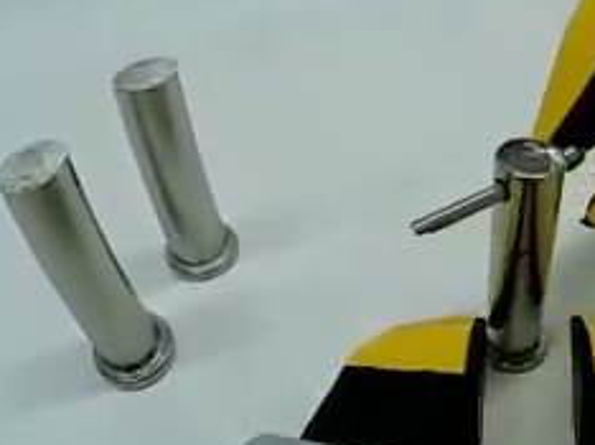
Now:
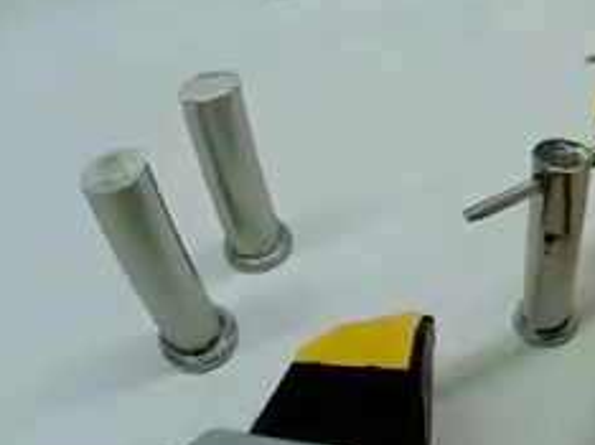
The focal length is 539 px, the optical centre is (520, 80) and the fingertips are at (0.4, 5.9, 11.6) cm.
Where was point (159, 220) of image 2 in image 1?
[83, 220]
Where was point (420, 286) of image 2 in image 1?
[374, 297]
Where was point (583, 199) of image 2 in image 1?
[553, 208]
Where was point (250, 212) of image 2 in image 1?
[191, 214]
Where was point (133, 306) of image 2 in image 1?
[61, 315]
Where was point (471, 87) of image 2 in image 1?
[438, 83]
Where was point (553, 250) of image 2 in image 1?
[519, 266]
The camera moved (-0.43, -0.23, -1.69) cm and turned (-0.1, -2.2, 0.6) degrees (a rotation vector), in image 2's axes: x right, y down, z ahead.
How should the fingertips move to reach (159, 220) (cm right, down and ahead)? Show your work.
Same point in image 1: (83, 220)
Lens distortion: too large to triangulate
Estimated depth ~ 10.8 cm
Right of the camera ~ -8.9 cm
Down from the camera ~ 3.5 cm
Offset = (right, down, depth) - fingertips = (-8.9, 3.5, 10.8) - (0.4, 5.9, 11.6) = (-9.3, -2.4, -0.8) cm
Between the fingers? no
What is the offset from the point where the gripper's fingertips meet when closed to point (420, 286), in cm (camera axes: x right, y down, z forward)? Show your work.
Same point in image 1: (374, 297)
Lens distortion: too large to triangulate
Estimated depth ~ 15.9 cm
Right of the camera ~ -3.1 cm
Down from the camera ~ 6.5 cm
Offset = (right, down, depth) - fingertips = (-3.1, 6.5, 15.9) - (0.4, 5.9, 11.6) = (-3.5, 0.6, 4.3) cm
Between the fingers? no
